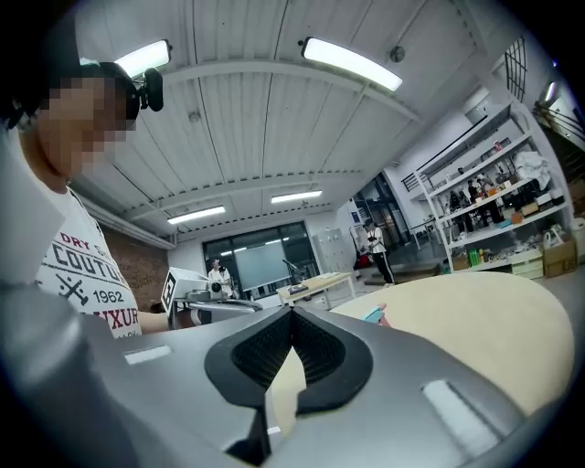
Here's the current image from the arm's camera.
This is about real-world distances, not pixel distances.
Euclidean distance pixel (369,132) to pixel (386,182): 5.82 m
relative depth pixel (356,220) wrt pixel (369,132): 3.28 m
farthest of pixel (386,182) and pixel (271,270): Pixel (386,182)
nearer of pixel (298,251) and pixel (284,164): Pixel (284,164)
measured depth of pixel (207,252): 4.04 m
